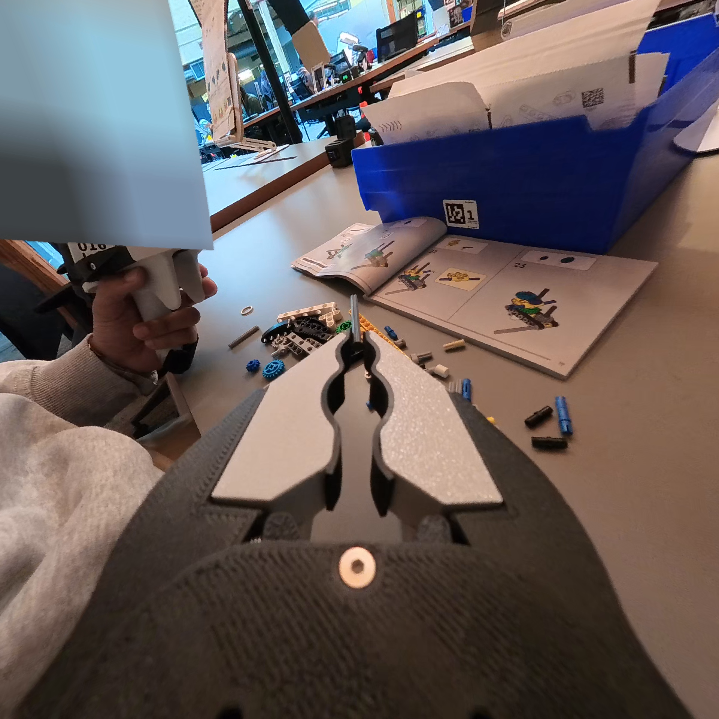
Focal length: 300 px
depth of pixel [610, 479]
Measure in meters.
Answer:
0.143 m.
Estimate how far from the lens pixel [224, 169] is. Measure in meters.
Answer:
1.388 m.
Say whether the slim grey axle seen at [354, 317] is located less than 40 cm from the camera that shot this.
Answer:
Yes.
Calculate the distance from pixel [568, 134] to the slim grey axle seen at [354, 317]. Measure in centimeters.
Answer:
19.7 cm.
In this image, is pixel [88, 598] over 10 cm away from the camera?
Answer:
Yes.
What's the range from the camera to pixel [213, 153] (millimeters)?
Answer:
4666 mm.
